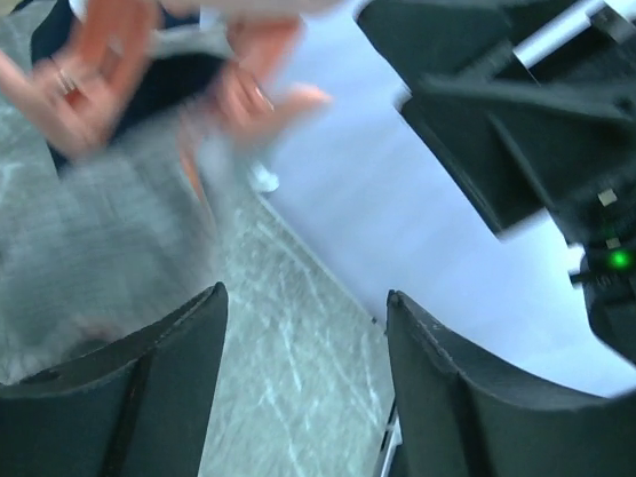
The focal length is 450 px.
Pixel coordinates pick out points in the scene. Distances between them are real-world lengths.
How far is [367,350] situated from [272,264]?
0.188 m

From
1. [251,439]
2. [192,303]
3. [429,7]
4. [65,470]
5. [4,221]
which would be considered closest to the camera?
[65,470]

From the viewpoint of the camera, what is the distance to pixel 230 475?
0.412 meters

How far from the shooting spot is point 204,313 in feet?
0.395

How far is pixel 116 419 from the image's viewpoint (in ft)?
0.233

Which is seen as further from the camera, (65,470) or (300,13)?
(300,13)

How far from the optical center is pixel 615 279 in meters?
0.258

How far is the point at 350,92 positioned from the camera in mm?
580

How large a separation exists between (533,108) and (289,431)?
424mm

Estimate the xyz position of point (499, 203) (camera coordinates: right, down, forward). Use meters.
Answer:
(0.077, -0.015, 0.190)

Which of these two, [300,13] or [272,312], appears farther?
[272,312]

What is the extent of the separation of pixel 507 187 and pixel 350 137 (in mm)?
439

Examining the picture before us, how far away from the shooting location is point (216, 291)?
0.140 metres

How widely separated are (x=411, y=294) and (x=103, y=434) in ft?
2.167

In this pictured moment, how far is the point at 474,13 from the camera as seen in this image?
0.201 metres

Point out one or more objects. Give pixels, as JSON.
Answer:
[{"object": "underwear", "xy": [86, 254]}]

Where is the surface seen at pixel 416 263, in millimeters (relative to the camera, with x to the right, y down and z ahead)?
(148, 38, 669)

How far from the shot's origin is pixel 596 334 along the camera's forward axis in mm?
278
